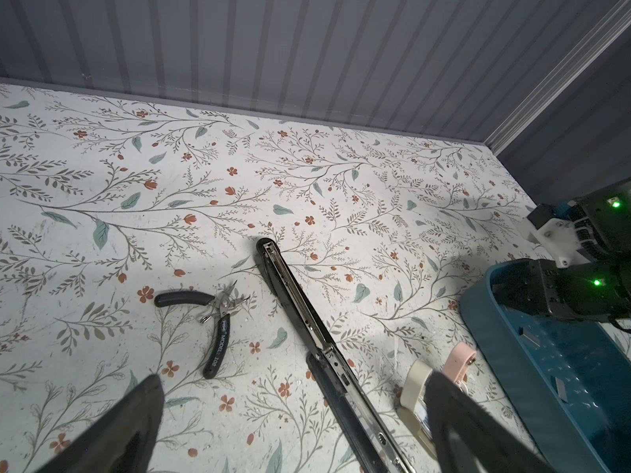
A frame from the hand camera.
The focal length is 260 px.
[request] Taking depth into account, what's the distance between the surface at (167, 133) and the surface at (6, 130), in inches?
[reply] 7.6 in
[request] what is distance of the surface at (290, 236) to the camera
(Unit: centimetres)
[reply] 38.2 cm
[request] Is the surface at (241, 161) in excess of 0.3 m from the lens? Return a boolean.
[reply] true
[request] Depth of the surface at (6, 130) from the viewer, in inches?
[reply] 12.3 in
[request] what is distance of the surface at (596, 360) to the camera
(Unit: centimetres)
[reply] 39.5 cm
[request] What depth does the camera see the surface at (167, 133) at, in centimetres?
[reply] 40.5 cm
